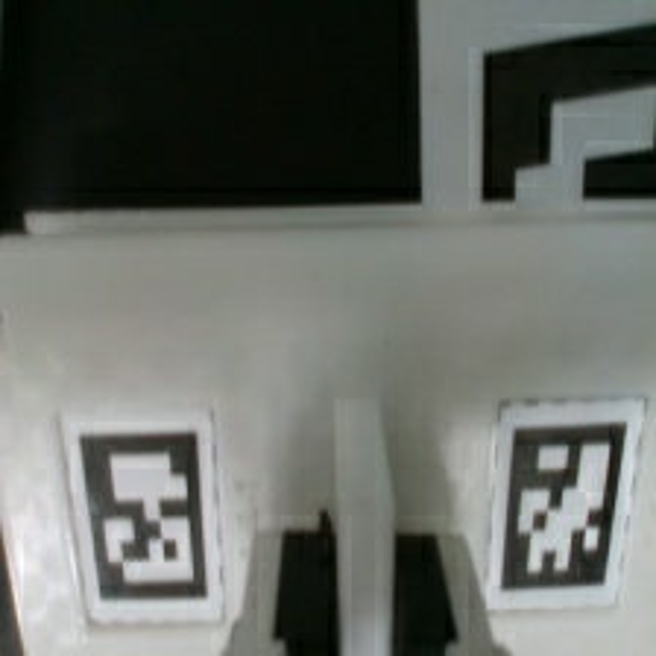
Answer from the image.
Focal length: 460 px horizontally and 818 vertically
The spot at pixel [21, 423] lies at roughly 7 cm from the camera.
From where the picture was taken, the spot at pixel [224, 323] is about 7 cm away.
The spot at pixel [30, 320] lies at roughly 7 cm from the camera.
